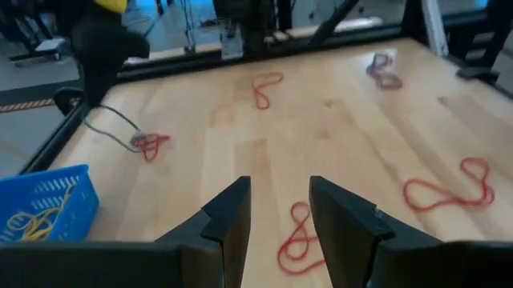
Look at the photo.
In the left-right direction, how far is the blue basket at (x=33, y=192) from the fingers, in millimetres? Left by 288 millimetres.
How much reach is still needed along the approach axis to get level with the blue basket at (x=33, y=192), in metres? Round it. 0.18 metres.
